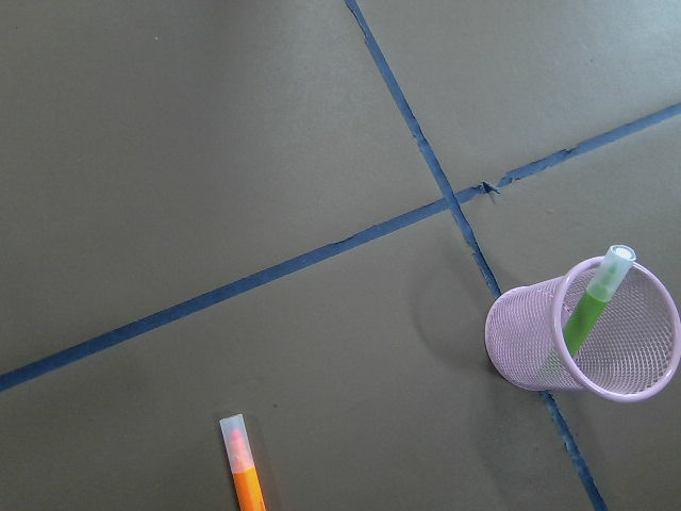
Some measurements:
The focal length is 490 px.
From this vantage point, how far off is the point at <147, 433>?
roughly 0.335m

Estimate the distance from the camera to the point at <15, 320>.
roughly 0.336m

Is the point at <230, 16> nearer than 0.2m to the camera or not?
nope

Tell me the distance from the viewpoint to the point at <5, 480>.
roughly 0.314m

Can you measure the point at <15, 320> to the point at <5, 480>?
roughly 0.102m

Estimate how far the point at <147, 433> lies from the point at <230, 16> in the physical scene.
roughly 0.335m

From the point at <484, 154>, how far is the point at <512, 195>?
roughly 0.042m

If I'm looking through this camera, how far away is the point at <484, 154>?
roughly 0.431m

